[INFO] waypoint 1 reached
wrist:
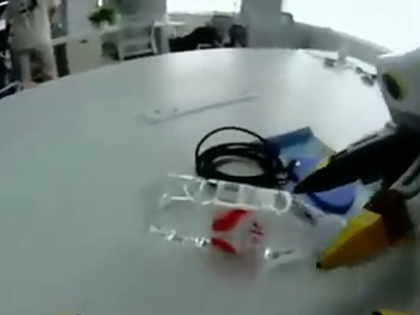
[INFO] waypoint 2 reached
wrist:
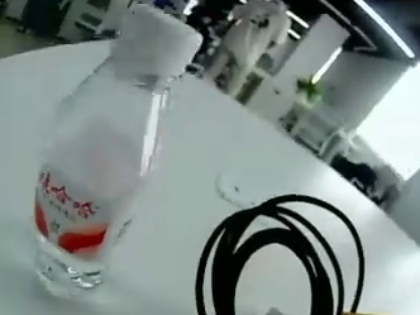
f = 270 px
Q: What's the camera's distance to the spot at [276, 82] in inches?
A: Approx. 120.7 in.
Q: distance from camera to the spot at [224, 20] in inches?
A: Approx. 94.9 in.
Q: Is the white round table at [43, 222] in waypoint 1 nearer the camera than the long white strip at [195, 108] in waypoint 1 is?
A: Yep.
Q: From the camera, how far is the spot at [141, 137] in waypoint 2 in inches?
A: Approx. 4.3 in.
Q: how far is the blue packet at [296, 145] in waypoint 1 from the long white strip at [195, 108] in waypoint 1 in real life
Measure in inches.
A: Approx. 9.0 in.
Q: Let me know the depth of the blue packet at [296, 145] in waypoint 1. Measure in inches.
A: Approx. 15.2 in.
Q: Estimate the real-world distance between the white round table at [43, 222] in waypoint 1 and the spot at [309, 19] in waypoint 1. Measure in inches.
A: Approx. 114.5 in.
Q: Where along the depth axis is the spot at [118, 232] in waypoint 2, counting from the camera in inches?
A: Approx. 5.0 in.
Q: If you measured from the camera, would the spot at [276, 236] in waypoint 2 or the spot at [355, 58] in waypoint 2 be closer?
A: The spot at [276, 236] in waypoint 2.
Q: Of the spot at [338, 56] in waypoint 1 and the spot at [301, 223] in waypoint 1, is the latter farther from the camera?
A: Nope.
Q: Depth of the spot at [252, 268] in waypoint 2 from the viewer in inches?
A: Approx. 11.3 in.
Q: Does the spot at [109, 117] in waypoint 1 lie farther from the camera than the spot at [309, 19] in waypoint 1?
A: Nope.
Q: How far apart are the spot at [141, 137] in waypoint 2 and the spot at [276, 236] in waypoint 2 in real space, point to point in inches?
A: Approx. 4.0 in.
